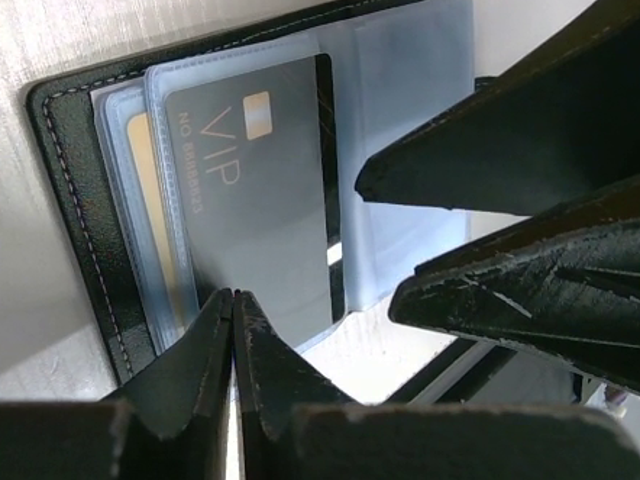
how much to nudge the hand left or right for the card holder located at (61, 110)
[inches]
left 1.4 inches
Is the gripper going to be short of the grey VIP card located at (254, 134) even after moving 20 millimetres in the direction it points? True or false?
true
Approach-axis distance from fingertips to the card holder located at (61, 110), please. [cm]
approx. 1.4 centimetres
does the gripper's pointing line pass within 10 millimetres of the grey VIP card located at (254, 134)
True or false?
false
